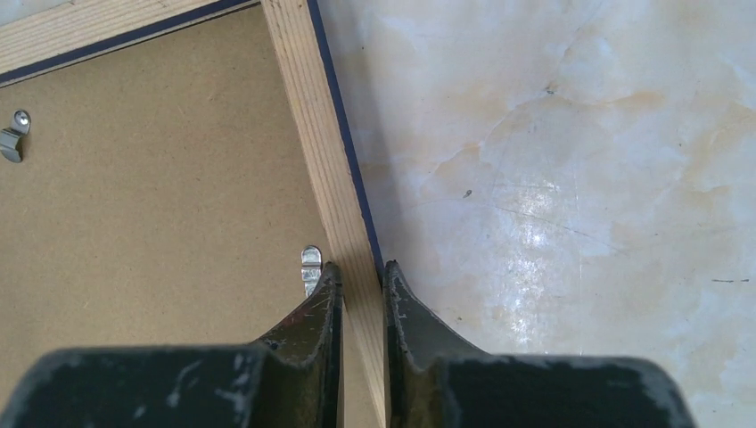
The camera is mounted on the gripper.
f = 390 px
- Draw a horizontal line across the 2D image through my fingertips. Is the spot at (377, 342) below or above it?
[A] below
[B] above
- [A]
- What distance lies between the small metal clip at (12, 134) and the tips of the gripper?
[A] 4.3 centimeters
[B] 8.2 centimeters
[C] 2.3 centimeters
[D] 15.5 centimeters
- [D]
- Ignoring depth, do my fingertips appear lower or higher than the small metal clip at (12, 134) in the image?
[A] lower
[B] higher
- [A]
